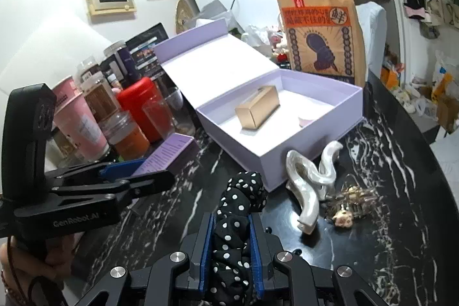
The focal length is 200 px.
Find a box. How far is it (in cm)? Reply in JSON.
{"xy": [251, 113], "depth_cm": 33.6}
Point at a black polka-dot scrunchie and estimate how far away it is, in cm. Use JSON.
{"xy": [230, 289], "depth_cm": 8.3}
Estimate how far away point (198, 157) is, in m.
0.362
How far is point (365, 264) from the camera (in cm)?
14.1
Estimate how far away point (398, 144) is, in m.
0.222
